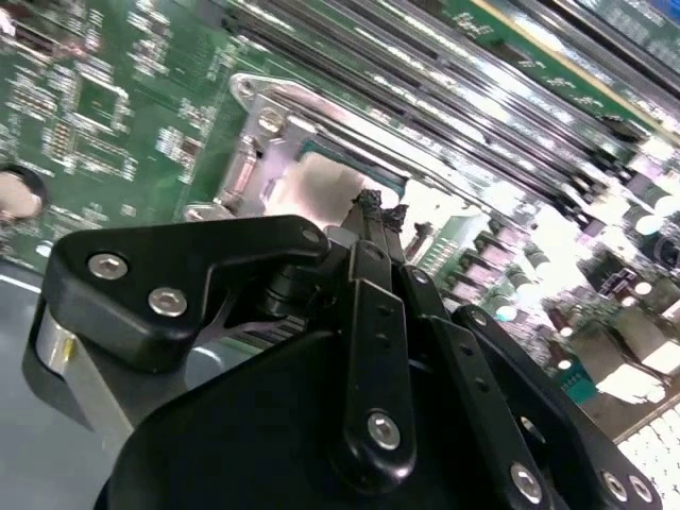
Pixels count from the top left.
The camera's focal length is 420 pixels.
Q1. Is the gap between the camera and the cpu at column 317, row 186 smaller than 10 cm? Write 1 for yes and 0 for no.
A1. 0

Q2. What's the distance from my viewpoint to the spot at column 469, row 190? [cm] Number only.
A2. 16.4

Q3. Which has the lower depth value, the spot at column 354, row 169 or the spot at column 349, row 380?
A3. spot at column 349, row 380

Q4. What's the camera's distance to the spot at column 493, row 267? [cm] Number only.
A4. 18.0

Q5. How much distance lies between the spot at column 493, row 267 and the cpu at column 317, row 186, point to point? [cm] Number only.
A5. 8.4

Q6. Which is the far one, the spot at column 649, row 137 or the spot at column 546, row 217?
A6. spot at column 546, row 217

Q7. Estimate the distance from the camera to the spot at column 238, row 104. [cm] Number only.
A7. 14.9

